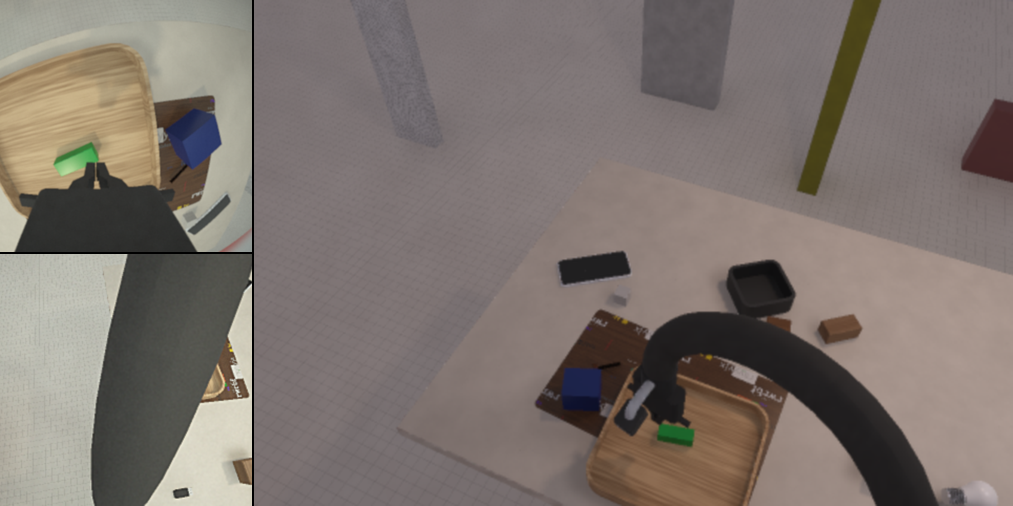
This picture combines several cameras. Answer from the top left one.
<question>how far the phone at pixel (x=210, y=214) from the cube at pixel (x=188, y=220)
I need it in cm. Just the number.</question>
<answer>10.1</answer>
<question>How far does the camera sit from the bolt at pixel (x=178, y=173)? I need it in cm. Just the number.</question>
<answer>25.2</answer>
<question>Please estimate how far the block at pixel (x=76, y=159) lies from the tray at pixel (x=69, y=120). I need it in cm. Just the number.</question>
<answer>5.4</answer>
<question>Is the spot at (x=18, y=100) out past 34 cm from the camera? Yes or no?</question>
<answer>no</answer>
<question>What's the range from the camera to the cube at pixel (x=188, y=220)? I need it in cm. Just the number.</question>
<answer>29.2</answer>
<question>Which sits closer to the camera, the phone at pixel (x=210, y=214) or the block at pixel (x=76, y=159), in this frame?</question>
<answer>block</answer>
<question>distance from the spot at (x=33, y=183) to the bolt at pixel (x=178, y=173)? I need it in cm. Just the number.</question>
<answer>25.1</answer>
